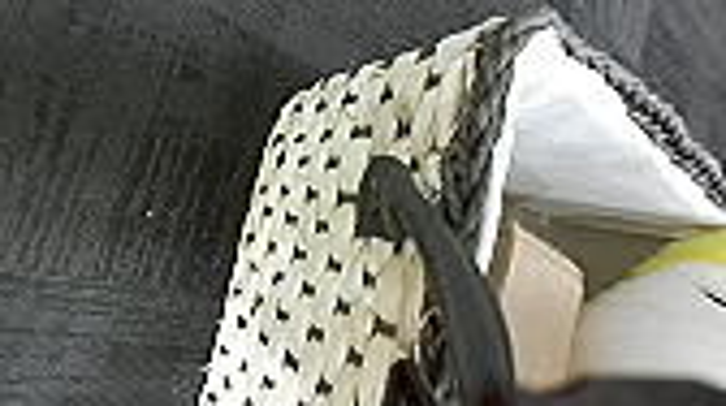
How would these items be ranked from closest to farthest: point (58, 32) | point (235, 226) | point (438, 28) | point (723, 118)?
point (58, 32) → point (235, 226) → point (438, 28) → point (723, 118)

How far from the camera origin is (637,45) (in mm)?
860

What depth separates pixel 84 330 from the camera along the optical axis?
342 mm

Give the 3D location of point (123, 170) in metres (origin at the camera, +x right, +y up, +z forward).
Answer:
(-0.212, 0.039, 0.349)

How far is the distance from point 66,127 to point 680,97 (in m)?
1.317

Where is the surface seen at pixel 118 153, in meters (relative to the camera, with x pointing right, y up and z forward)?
(-0.214, 0.054, 0.346)

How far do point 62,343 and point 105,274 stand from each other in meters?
0.066

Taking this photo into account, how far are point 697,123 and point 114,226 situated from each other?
4.765 ft

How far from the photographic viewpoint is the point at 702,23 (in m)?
1.039

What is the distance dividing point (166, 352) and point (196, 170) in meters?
0.182

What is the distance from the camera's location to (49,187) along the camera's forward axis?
1.050 feet

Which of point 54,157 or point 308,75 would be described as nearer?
point 54,157

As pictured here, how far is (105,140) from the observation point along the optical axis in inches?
13.36

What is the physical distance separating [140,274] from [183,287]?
0.041 m

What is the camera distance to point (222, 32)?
0.385m

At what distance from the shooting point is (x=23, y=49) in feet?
0.999

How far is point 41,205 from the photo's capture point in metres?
0.318

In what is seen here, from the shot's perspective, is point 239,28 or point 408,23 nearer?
point 239,28

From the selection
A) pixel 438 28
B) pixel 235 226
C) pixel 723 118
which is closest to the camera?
pixel 235 226

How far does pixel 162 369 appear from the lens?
1.247 feet

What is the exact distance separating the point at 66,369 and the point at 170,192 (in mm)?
177

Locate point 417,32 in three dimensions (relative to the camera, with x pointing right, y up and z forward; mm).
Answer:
(80, 245, 522)

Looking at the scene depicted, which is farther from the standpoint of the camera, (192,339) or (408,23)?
(408,23)
